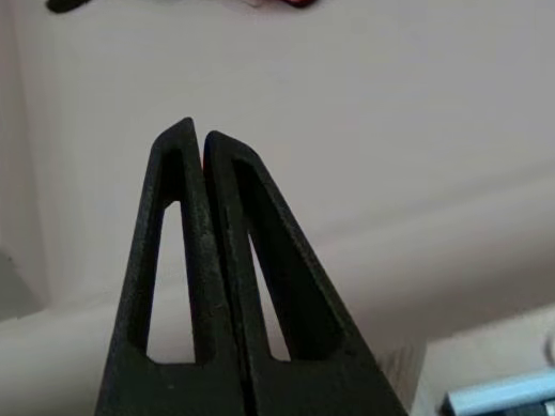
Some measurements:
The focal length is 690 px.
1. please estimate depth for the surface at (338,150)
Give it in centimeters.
About 35.7 centimeters.
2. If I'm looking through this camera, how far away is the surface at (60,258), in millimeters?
328 millimeters from the camera.
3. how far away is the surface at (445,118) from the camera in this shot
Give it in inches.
Around 14.4 inches.
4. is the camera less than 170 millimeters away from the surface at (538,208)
no
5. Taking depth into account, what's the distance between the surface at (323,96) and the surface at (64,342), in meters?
Looks like 0.186 meters.
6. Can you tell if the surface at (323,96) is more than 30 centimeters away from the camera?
yes
